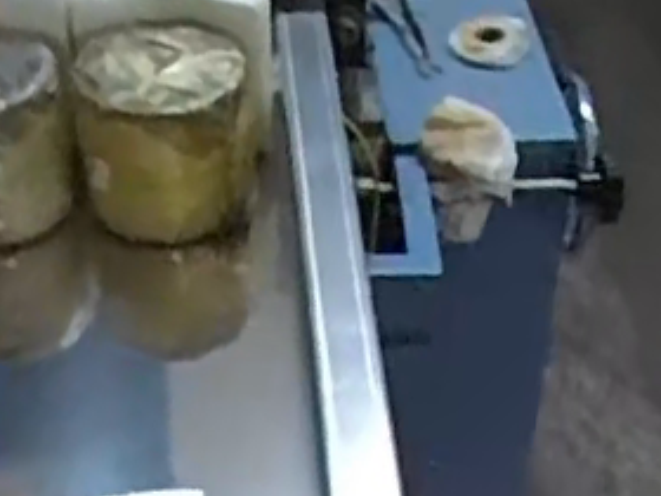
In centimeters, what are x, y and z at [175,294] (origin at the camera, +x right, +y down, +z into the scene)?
(-9.4, 2.8, 82.3)

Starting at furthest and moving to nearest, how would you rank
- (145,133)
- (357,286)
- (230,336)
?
(230,336), (145,133), (357,286)

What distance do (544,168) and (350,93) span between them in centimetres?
18.6

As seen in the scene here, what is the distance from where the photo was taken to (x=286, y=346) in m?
0.871

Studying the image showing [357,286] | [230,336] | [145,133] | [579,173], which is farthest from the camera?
[579,173]

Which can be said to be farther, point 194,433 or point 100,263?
point 194,433

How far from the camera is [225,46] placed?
2.511 ft

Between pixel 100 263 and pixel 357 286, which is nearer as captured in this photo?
pixel 357 286

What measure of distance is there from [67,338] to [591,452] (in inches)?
48.87

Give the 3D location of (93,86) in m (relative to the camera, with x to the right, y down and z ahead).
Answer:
(-0.129, -0.088, 0.738)

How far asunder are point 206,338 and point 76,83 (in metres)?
0.198

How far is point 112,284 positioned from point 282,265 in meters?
0.103

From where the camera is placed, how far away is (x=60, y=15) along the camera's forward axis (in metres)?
0.754

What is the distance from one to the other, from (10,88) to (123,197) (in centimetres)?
8.9

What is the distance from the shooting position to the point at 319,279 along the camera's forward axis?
26.98 inches

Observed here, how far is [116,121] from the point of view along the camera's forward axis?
2.442 feet

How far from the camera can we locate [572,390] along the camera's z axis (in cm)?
192.1

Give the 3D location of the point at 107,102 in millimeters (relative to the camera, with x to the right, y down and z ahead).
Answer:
(-120, -79, 733)

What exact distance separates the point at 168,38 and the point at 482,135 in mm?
397

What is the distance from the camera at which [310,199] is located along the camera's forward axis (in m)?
0.730

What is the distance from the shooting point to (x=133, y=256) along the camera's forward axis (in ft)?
2.621

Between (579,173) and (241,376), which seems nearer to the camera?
(241,376)

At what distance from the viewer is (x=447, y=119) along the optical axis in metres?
1.081
